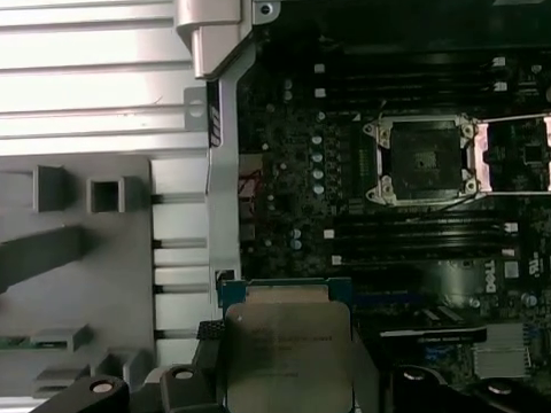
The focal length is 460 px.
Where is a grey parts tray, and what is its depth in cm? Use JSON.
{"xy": [30, 248], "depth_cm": 31.1}
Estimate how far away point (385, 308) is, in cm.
35.4
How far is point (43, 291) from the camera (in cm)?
39.6
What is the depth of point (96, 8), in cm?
41.3
